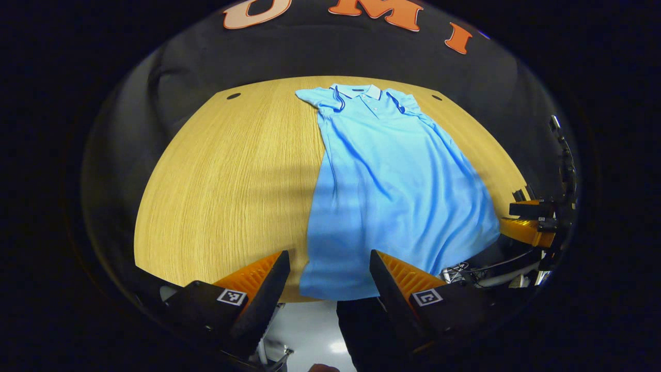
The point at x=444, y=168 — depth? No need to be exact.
In camera coordinates, the point at x=444, y=168 has a depth of 27 cm.
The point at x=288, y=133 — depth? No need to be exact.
In camera coordinates, the point at x=288, y=133 has a depth of 31 cm.
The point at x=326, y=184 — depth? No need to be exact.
In camera coordinates, the point at x=326, y=184 has a depth of 24 cm.
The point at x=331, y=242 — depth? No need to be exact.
In camera coordinates, the point at x=331, y=242 has a depth of 19 cm.
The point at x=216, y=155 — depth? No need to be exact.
In camera coordinates, the point at x=216, y=155 has a depth of 27 cm.
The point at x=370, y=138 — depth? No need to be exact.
In camera coordinates, the point at x=370, y=138 has a depth of 29 cm.
